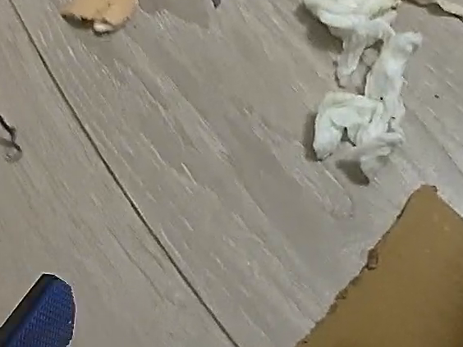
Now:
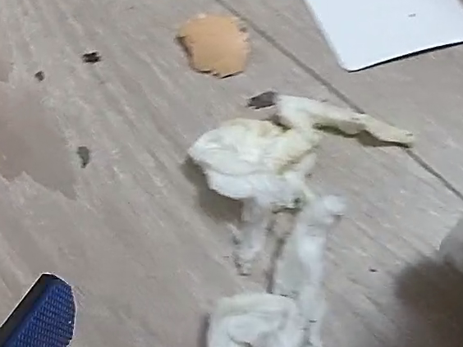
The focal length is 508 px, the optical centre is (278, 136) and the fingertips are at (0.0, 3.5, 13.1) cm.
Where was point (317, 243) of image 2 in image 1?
[399, 64]
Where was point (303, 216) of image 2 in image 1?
[388, 46]
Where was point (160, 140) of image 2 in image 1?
out of view
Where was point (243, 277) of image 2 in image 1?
[341, 88]
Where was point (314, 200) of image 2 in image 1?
[397, 35]
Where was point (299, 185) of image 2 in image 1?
[386, 26]
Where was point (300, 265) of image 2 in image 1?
[386, 77]
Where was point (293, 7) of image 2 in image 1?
out of view
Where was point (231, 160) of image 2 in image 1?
[336, 5]
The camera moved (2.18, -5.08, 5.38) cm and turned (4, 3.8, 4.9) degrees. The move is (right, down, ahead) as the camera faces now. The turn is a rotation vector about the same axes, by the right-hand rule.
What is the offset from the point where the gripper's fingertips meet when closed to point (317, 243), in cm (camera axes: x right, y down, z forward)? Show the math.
Same point in image 1: (399, 64)
Lens distortion: small
Corrected for the turn = (399, 64) rotated by (-4, -3.8, -4.9) degrees = (358, 92)
Disparity in y = 92 - 243 = -151 px
Pixels from centre = 92 - 136 = -44 px
Depth = (focal length · move down - pixels from centre · move ahead) / disparity = (508 · (-5.08) - (-44) · 5.38) / (-151) = (-2580.64 - (-236.72)) / (-151) = -2343.92 / (-151) = 15.5 cm
Right of the camera = (x - centre x) · depth / focal length = (317 - 278) · 15.5 / 508 = 1.2 cm
Down from the camera = (y - centre y) · depth / focal length = (243 - 136) · 15.5 / 508 = 3.3 cm
Offset = (right, down, depth) - fingertips = (1.2, 3.3, 15.5) - (0.0, 3.5, 13.1) = (1.2, -0.2, 2.4) cm
Would closing now pinch that exact spot? no
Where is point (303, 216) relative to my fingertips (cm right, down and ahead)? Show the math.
Same point in image 1: (388, 46)
Lens distortion: small
Corrected for the turn = (388, 46) rotated by (-4, -3.8, -4.9) degrees = (346, 76)
Disparity in y = 76 - 216 = -140 px
Pixels from centre = 76 - 136 = -60 px
Depth = (focal length · move down - pixels from centre · move ahead) / disparity = (508 · (-5.08) - (-60) · 5.38) / (-140) = (-2580.64 - (-322.8)) / (-140) = -2257.84 / (-140) = 16.1 cm
Right of the camera = (x - centre x) · depth / focal length = (303 - 278) · 16.1 / 508 = 0.8 cm
Down from the camera = (y - centre y) · depth / focal length = (216 - 136) · 16.1 / 508 = 2.5 cm
Offset = (right, down, depth) - fingertips = (0.8, 2.5, 16.1) - (0.0, 3.5, 13.1) = (0.8, -1.0, 3.0) cm
Would closing now pinch that exact spot? no
